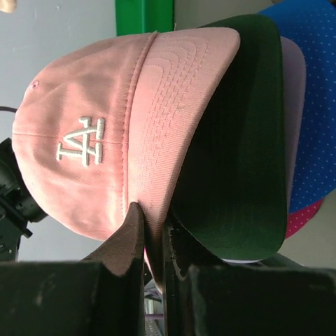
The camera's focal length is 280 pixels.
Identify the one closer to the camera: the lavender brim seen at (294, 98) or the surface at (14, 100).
The lavender brim seen at (294, 98).
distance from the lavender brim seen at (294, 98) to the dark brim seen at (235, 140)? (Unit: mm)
Around 35 mm.
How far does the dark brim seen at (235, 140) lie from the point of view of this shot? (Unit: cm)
Around 14.1 cm.
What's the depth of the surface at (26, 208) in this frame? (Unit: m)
Around 0.369 m.
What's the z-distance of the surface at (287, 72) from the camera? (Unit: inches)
Around 5.5 in.
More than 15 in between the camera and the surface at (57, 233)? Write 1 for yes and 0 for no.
1
